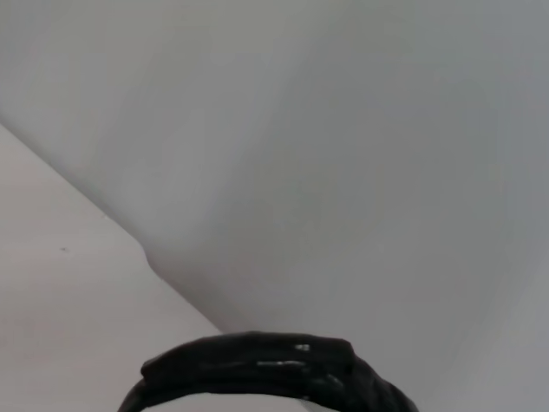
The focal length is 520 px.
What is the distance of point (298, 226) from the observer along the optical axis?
1.703ft

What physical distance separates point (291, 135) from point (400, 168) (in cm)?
11.6

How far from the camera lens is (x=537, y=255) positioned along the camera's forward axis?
1.350ft

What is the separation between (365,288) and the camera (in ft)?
1.589

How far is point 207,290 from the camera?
0.574 m

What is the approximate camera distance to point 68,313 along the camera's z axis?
44.1cm

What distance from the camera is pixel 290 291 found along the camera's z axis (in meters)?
0.524

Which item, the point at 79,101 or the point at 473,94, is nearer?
the point at 473,94

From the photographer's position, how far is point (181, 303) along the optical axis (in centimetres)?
54.2

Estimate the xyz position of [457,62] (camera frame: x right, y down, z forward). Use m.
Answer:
(0.153, -0.120, 0.441)

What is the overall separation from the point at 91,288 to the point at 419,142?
0.324 metres

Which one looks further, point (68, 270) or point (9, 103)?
point (9, 103)

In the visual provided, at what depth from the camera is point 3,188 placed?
0.580m

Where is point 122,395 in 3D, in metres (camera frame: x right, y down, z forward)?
(-0.110, 0.137, 0.385)

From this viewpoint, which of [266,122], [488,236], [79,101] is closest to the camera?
[488,236]

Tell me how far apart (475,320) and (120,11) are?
521 mm

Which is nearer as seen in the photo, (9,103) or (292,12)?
(292,12)

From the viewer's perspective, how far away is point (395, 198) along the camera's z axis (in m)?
0.470

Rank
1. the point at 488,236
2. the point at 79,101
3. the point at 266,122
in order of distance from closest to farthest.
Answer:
the point at 488,236
the point at 266,122
the point at 79,101

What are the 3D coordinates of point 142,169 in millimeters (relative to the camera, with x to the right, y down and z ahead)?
(-156, -43, 623)

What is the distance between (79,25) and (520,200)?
1.834ft

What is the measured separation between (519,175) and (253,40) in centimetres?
29.0

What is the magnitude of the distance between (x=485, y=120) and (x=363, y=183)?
0.379ft
